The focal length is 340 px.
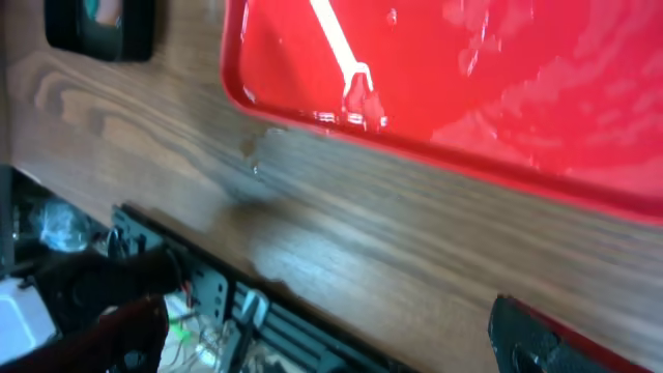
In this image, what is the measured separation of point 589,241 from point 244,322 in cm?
33.0

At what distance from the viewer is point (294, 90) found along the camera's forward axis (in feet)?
1.067

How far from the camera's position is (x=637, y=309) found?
0.733 feet

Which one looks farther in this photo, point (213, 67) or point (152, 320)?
point (213, 67)

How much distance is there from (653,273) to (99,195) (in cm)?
66.0

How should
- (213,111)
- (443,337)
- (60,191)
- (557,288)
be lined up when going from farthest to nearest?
(60,191) → (213,111) → (443,337) → (557,288)

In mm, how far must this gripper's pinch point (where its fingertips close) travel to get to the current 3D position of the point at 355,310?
254

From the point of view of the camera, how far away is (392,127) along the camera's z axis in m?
0.284

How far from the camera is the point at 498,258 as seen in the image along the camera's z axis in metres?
0.261

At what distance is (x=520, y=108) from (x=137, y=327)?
25.7 cm

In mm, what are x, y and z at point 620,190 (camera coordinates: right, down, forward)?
(189, 3, 216)

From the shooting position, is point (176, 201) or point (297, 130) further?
point (176, 201)

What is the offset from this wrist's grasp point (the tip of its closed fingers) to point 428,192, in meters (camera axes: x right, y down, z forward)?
(0.083, -0.029, 0.185)

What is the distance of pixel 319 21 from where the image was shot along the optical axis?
303 mm

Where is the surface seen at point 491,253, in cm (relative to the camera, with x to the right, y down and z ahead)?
(12.8, 5.3, 26.3)

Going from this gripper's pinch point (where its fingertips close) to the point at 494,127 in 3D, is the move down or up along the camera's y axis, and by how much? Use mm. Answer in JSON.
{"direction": "up", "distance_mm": 77}

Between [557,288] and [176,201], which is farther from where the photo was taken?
[176,201]

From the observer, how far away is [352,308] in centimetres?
33.2

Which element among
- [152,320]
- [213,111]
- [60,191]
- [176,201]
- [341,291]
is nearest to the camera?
[152,320]

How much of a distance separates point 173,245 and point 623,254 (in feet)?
1.420

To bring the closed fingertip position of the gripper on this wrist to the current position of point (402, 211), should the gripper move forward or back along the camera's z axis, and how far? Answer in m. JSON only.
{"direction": "forward", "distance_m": 0.199}

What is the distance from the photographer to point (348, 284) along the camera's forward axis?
0.331 meters

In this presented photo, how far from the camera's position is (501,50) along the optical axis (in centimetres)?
23.8

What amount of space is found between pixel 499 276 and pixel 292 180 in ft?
0.672

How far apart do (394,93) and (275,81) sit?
0.408 ft

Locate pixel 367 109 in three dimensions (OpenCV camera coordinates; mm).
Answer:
(34, -66, 292)

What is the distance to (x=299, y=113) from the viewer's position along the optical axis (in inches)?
12.77
